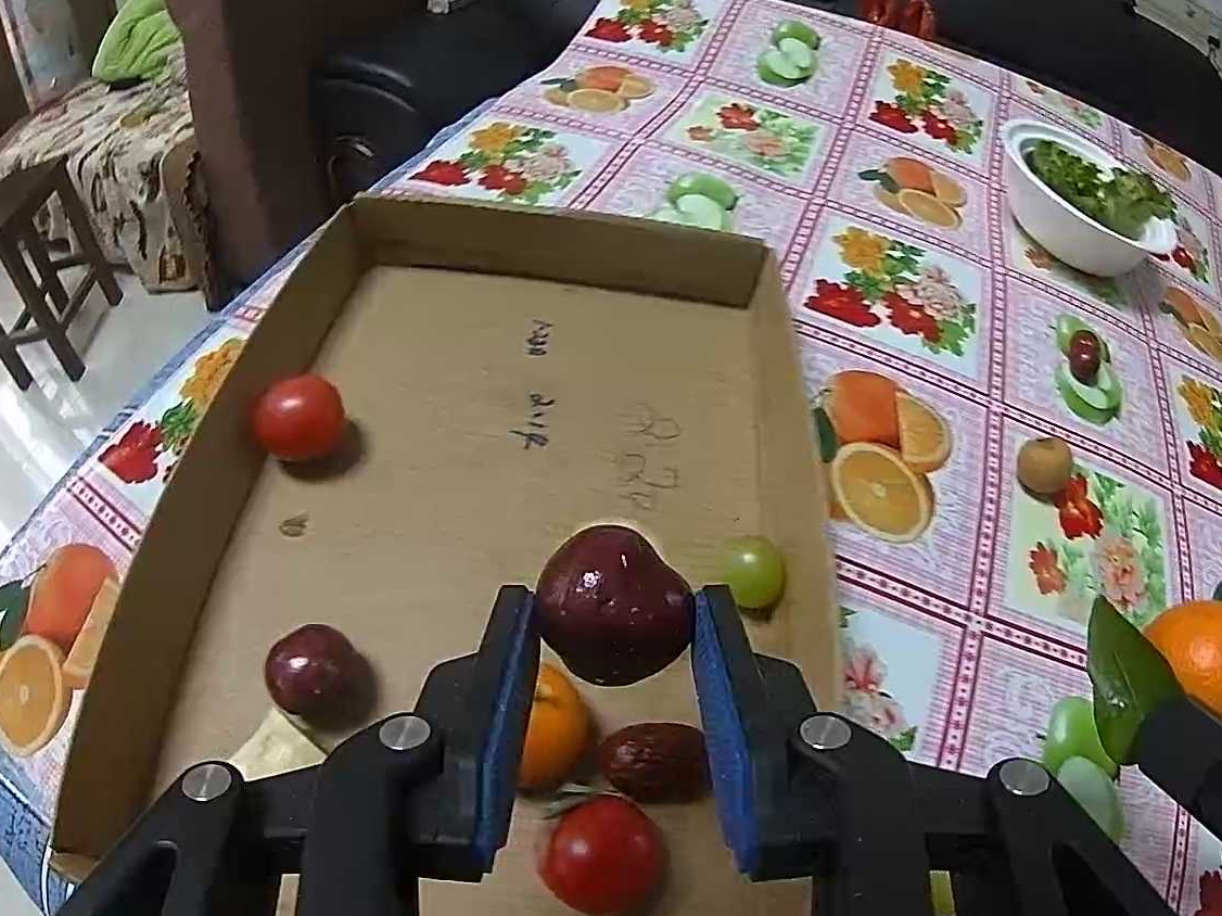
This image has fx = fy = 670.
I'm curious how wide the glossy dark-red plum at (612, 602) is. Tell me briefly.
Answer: Something like 29mm.
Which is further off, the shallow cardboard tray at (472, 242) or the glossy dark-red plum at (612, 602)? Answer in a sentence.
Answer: That's the shallow cardboard tray.
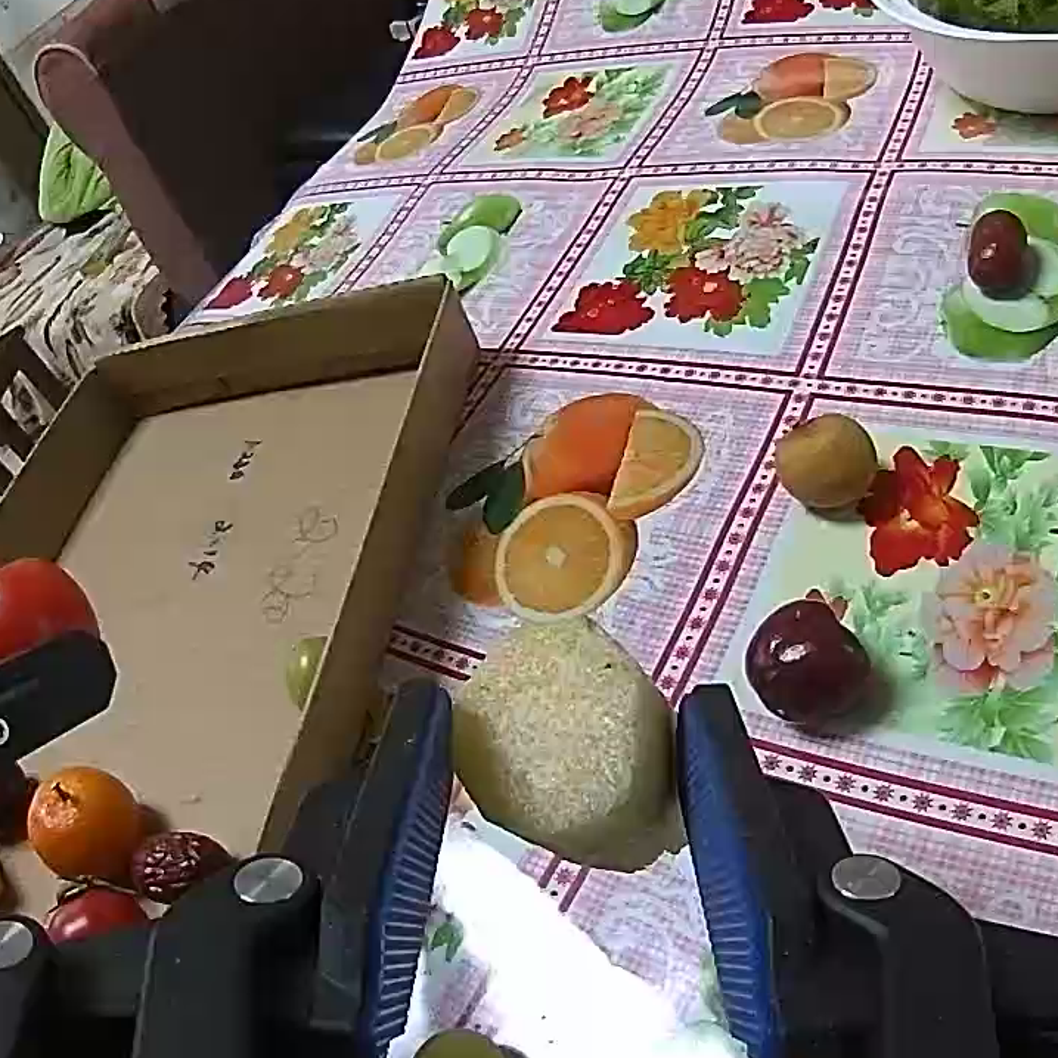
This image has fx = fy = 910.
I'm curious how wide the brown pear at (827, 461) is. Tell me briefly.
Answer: Something like 27mm.
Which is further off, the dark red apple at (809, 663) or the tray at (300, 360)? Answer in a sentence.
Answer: That's the tray.
